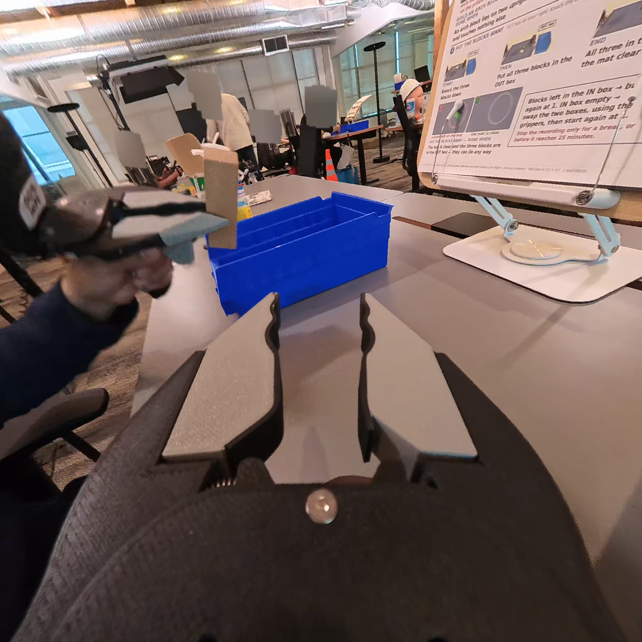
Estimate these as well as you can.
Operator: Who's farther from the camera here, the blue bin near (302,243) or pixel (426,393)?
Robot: The blue bin near (302,243) is further.
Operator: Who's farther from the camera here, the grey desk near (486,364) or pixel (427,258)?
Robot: Pixel (427,258) is further.
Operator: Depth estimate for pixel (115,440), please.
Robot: Maybe 6.4 cm.
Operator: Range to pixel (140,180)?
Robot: 295.3 cm from the camera.
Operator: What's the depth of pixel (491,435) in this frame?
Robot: 6.6 cm from the camera.
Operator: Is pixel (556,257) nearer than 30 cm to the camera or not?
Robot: no
